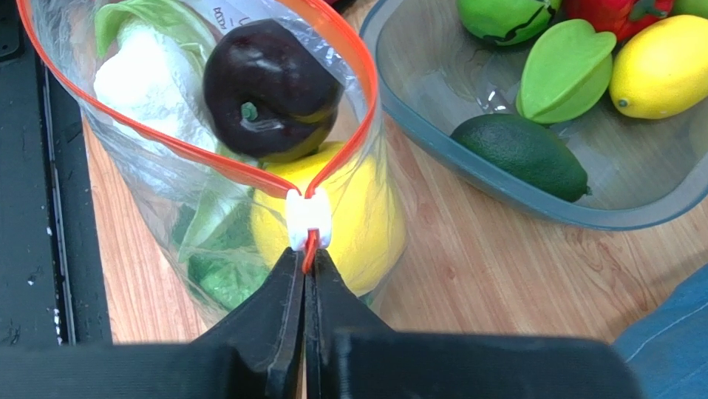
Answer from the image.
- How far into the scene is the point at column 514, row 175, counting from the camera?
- 34.1 cm
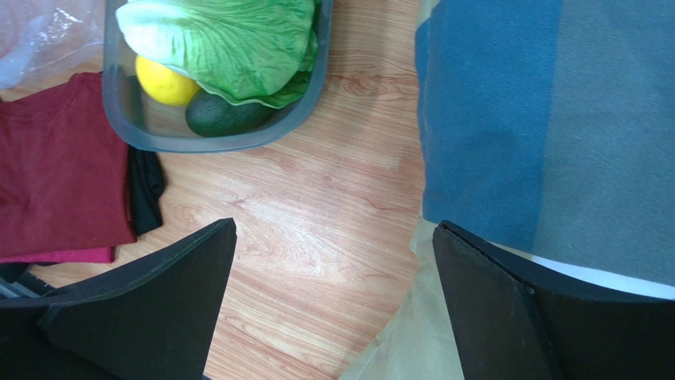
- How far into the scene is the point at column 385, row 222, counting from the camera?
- 33.5 cm
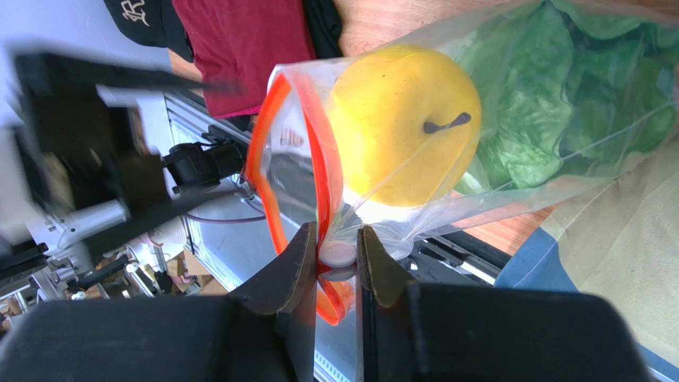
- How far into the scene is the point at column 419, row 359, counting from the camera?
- 3.2 cm
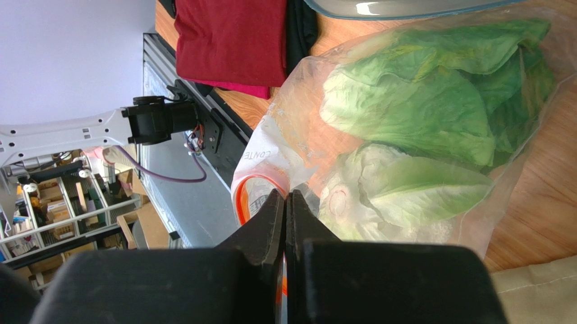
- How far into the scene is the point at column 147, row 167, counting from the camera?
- 101.5 cm
